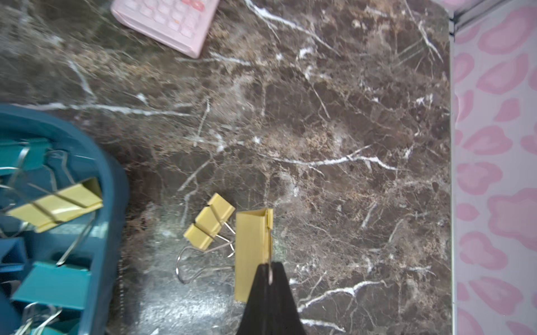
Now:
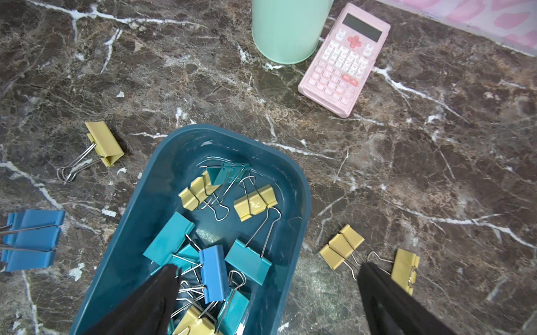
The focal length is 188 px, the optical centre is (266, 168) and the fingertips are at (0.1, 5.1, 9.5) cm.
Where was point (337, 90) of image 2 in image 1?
[173, 17]
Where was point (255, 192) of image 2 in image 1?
[51, 191]
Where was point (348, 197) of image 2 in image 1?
[215, 160]
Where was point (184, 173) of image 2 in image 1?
out of view
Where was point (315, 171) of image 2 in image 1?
[166, 136]
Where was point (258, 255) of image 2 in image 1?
[80, 271]
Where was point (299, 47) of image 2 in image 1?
out of view
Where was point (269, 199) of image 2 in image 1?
[85, 198]
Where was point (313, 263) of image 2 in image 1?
[180, 250]
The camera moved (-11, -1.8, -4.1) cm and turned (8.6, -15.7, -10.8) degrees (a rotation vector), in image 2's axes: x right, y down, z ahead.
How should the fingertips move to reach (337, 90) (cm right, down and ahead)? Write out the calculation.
Match in image 1: (173, 17)
Lens distortion: small
Without the rotation = (173, 17) rotated by (-8.6, 15.7, 10.8) degrees = (258, 59)
Shift in x = 258 − 337 = -79 px
Pixels from centre = 258 − 266 = -8 px
Depth = (focal length × move right − pixels from centre × move ahead) / shift = (188 × (-11) − (-8) × (-4.1)) / (-79) = (-2068 − 32.8) / (-79) = -2100.8 / (-79) = 26.6 cm
Right of the camera ≈ 10.0 cm
Down from the camera ≈ -10.2 cm
From the fingertips = (right, down, depth) − fingertips = (10.0, -10.2, 26.6) − (0.1, 5.1, 9.5) = (9.9, -15.3, 17.1) cm
Between the fingers? no
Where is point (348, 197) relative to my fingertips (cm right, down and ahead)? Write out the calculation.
Match in image 1: (215, 160)
Lens distortion: small
Without the rotation = (215, 160) rotated by (-8.6, 15.7, 10.8) degrees = (267, 184)
Shift in x = 267 − 348 = -81 px
Pixels from centre = 267 − 266 = 1 px
Depth = (focal length × move right − pixels from centre × move ahead) / shift = (188 × (-11) − 1 × (-4.1)) / (-81) = (-2068 − (-4.1)) / (-81) = -2063.9 / (-81) = 25.5 cm
Right of the camera ≈ 11.1 cm
Down from the camera ≈ 3.8 cm
From the fingertips = (right, down, depth) − fingertips = (11.1, 3.8, 25.5) − (0.1, 5.1, 9.5) = (11.0, -1.3, 16.0) cm
Between the fingers? no
